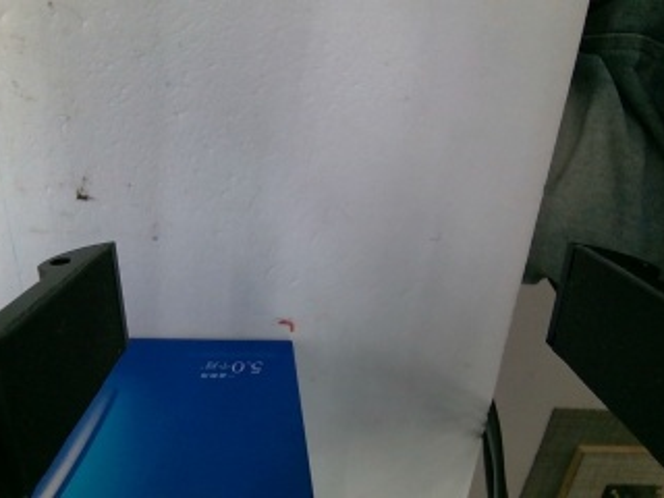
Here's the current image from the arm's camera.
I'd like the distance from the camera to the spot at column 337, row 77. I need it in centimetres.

I'd say 22.8 cm.

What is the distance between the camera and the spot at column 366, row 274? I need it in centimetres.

Roughly 26.7 cm from the viewpoint.

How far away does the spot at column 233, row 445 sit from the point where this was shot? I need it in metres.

It's 0.193 m away.

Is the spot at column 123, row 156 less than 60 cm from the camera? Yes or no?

yes

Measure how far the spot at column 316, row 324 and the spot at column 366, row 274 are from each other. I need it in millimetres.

Just about 43 mm.

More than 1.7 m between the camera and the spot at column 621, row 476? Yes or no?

no

